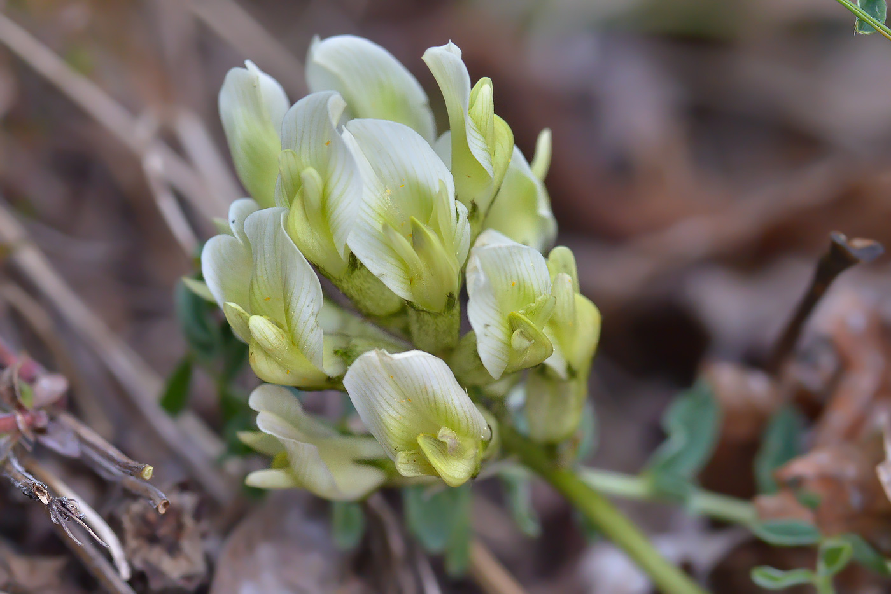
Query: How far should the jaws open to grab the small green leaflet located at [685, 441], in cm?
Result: 0.5 cm.
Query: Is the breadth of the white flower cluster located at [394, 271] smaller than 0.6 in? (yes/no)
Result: No.
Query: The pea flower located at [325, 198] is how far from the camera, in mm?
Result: 78 mm.
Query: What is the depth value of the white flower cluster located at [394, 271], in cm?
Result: 7.9 cm.
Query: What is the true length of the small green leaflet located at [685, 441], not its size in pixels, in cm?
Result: 1.1 cm.
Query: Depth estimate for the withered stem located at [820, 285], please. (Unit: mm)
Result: 95 mm.
